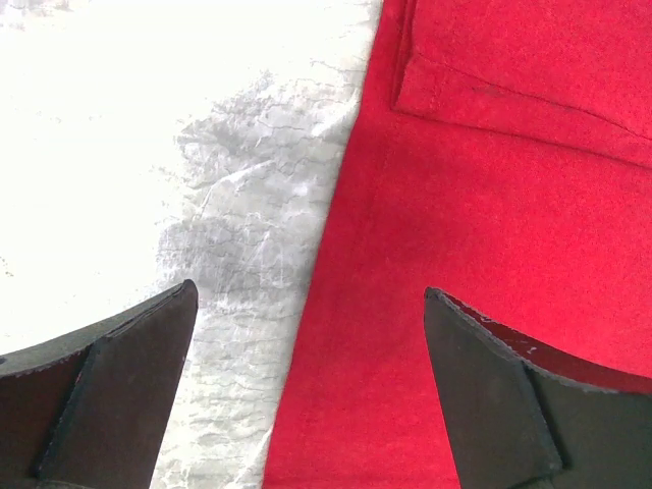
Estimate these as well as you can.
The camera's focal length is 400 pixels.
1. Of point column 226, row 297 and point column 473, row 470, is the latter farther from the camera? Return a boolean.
False
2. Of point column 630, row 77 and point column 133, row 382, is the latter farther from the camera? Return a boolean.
False
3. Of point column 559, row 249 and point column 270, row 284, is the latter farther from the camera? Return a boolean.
False
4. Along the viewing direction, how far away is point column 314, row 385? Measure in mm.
226 millimetres
